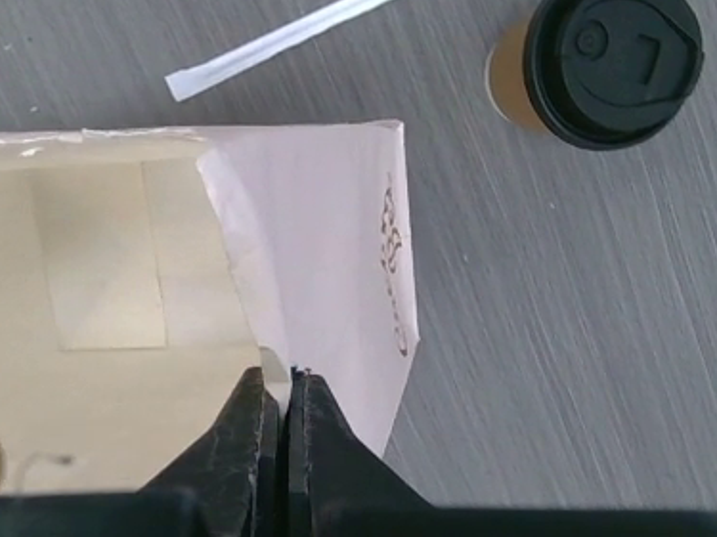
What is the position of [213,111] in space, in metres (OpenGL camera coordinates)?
(-0.083, 0.089, -0.424)

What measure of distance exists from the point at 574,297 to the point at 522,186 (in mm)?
82

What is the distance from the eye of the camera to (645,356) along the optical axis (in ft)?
1.688

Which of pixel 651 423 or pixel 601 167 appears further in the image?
pixel 651 423

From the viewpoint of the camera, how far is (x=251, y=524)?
7.0 centimetres

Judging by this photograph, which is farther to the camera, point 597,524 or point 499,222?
point 499,222

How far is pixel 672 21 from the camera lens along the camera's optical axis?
36.6 centimetres

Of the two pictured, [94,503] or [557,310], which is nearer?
[94,503]

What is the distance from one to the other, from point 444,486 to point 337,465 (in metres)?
0.425

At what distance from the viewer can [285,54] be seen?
0.428m

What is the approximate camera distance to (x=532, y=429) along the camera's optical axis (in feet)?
1.652

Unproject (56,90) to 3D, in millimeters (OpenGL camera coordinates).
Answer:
(-166, 98, -402)

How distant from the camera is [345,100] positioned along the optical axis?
44.0 centimetres

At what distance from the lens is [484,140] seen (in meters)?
0.464

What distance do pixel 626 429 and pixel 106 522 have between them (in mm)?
533

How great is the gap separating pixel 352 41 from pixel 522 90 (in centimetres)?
10.6

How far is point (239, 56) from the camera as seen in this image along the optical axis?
1.382 feet

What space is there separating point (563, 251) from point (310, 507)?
1.421ft

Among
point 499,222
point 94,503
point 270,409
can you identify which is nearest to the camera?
point 94,503

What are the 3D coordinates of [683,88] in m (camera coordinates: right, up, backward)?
(0.155, 0.086, -0.372)

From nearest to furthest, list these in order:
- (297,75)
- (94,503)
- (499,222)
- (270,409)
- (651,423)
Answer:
1. (94,503)
2. (270,409)
3. (297,75)
4. (499,222)
5. (651,423)

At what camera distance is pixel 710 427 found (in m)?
0.536

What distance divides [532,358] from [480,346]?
0.037 metres
